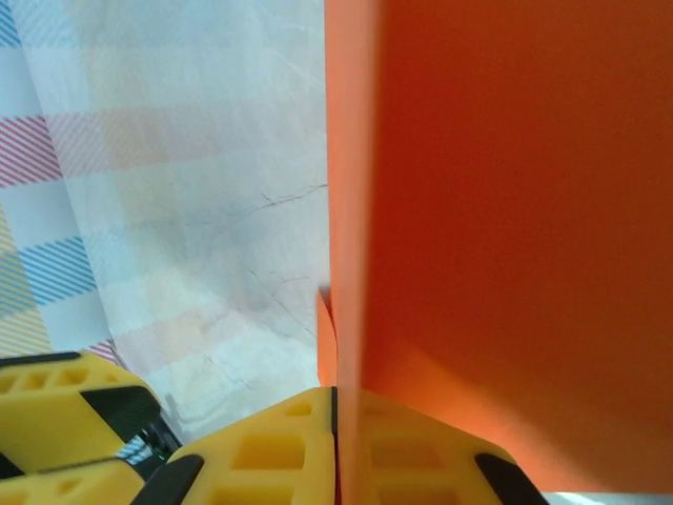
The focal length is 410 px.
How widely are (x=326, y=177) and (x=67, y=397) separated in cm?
11.8

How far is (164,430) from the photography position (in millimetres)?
454

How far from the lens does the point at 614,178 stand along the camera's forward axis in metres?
0.062

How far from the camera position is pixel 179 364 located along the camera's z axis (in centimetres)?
32.7

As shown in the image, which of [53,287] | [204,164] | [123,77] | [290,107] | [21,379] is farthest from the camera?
[53,287]

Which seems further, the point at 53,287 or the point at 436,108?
the point at 53,287

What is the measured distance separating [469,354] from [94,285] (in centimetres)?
67.7

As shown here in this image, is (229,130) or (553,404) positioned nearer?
(553,404)

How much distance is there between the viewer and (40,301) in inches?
23.50

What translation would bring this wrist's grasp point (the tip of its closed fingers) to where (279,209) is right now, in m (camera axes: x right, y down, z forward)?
(-0.020, -0.050, 0.051)

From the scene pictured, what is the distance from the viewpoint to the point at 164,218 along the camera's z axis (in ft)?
0.818

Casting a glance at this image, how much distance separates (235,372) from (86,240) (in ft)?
1.366

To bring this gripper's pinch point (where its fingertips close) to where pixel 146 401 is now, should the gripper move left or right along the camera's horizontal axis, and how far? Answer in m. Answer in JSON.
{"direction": "left", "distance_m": 0.070}

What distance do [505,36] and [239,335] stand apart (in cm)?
17.6

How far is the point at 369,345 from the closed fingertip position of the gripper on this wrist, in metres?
0.023

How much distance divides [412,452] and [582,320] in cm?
3.7

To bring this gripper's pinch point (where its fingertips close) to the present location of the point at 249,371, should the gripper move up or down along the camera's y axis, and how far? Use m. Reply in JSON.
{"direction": "down", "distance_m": 0.025}

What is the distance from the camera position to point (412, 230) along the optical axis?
0.091 m

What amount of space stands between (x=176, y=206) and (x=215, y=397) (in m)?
0.130

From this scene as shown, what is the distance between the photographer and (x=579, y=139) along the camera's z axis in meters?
0.064

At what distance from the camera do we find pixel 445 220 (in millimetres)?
85

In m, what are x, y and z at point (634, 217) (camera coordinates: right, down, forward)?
(0.046, -0.006, 0.062)

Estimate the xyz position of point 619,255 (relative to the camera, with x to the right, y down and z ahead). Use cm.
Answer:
(4.5, 0.0, 6.4)

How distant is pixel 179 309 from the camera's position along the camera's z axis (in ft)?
0.924

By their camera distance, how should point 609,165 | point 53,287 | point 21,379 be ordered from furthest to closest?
point 53,287 > point 21,379 > point 609,165

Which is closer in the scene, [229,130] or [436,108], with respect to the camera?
[436,108]

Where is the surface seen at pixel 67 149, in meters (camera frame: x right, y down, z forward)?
(-0.295, -0.116, 0.457)
